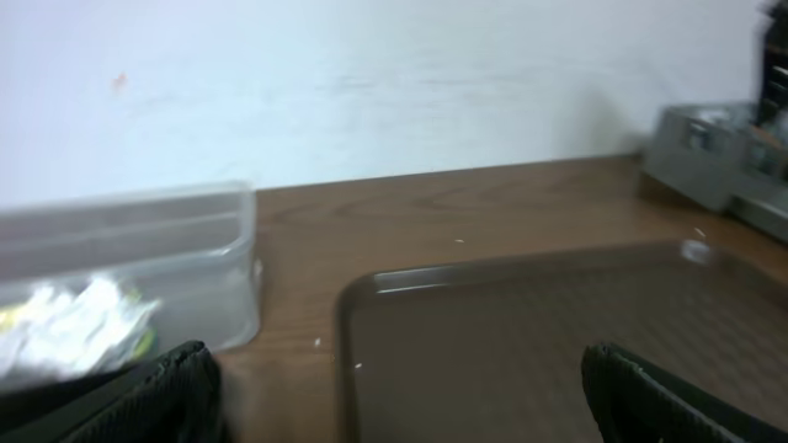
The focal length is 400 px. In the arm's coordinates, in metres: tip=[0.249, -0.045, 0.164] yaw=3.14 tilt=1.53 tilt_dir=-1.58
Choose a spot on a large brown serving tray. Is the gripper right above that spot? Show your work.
Large brown serving tray: at (466, 334)
Where the gripper would land: below the picture
Error right in the picture ≈ 0.059 m
Error up in the picture ≈ 0.185 m
Picture right, in the arm's axes = (cos(yaw), sin(yaw)) = (cos(3.14), sin(3.14)) = (-1.000, 0.002)
Picture up, in the arm's axes = (-sin(yaw), cos(yaw)) = (-0.002, -1.000)
Move = error right × picture right + error up × picture up = 0.059 × (-1.000, 0.002) + 0.185 × (-0.002, -1.000) = (-0.059, -0.185) m
Target = tip + move = (0.249, -0.045) + (-0.059, -0.185) = (0.190, -0.230) m
Length of the move = √((-0.059)² + (-0.185)²) = 0.194 m
Lined up (within 0.02 m)? 0.194 ≥ 0.02, so no
